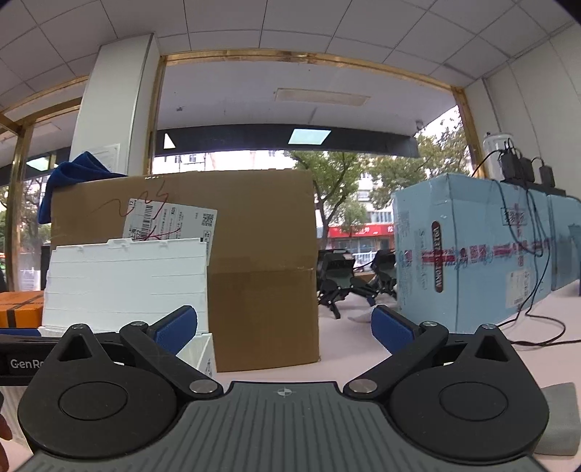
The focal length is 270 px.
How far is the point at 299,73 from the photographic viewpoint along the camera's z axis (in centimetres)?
248.0

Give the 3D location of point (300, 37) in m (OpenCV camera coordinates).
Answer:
(0.157, -1.765, 1.853)

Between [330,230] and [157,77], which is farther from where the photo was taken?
[330,230]

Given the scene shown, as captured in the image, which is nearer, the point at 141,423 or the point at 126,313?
the point at 141,423

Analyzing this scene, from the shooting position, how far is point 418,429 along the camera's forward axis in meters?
0.039

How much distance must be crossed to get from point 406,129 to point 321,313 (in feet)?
13.640

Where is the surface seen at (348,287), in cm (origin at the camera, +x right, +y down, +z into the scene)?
(17.8, 11.9, 70.7)

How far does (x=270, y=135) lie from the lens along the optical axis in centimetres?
378.4

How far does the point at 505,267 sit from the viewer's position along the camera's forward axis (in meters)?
0.399

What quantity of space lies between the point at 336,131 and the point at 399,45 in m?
2.108

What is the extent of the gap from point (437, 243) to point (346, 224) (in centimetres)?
373.5

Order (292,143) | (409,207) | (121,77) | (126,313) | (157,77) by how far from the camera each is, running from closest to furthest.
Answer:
(126,313) → (409,207) → (121,77) → (157,77) → (292,143)

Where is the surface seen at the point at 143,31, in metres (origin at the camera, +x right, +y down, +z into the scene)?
(-1.108, -1.691, 1.455)

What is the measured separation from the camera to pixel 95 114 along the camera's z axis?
1.424m

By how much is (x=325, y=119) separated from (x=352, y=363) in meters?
3.854

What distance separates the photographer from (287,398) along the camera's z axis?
0.053 m

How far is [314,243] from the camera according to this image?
372mm

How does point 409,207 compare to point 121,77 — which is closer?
point 409,207

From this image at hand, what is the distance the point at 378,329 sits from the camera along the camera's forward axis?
122mm

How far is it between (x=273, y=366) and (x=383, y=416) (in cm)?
35.0

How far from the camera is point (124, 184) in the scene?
0.334 m

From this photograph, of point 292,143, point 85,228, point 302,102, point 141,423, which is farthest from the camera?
point 292,143

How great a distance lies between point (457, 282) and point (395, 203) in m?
0.218
